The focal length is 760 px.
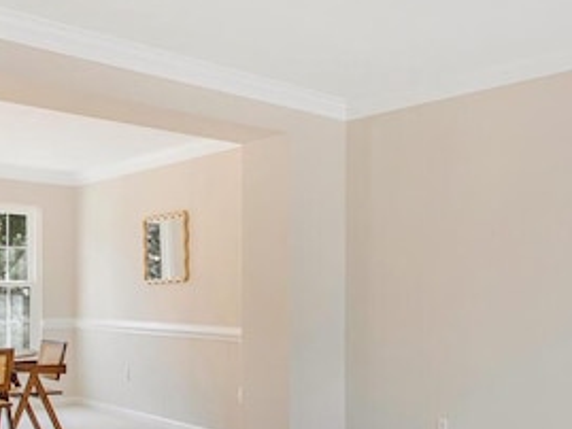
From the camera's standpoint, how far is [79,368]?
25.9 feet

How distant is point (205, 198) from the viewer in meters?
6.34

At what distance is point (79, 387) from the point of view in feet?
25.8

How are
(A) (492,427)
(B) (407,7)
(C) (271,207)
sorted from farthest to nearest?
(C) (271,207) > (A) (492,427) > (B) (407,7)

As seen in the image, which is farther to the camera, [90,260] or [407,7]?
[90,260]

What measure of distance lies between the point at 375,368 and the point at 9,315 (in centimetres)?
448

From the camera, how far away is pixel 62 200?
8.08m

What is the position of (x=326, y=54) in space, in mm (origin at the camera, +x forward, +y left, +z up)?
(3972, -214, 805)

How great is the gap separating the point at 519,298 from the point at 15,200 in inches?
215

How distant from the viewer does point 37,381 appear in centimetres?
604

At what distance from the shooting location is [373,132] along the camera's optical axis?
4.79 metres

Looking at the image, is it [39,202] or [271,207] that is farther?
[39,202]

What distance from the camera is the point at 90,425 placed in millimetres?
6627

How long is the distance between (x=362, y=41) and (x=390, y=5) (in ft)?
1.52

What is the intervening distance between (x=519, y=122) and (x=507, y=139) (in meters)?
0.11

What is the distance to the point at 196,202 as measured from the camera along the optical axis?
643 centimetres

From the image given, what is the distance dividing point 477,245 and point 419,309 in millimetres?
543

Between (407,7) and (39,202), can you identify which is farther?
(39,202)

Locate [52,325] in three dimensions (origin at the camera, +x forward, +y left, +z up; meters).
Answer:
(7.87, 2.37, -1.15)

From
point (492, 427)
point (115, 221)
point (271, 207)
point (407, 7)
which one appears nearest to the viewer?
point (407, 7)

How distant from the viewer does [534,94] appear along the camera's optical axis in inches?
155

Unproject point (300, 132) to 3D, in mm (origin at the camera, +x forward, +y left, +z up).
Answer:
(4724, -100, 488)

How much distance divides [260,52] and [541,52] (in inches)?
55.4
